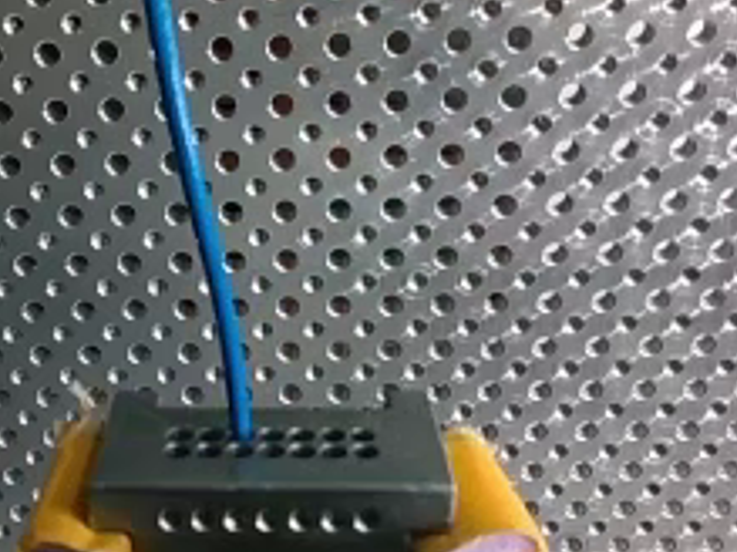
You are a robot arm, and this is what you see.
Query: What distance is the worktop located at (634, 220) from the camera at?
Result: Around 15 in.
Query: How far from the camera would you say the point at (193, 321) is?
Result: Approximately 15 in.
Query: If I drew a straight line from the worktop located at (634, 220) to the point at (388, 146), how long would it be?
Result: Straight line: 4 in.
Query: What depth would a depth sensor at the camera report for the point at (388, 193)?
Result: About 15 in from the camera.
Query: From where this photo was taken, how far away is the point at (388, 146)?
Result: Its depth is about 14 in.
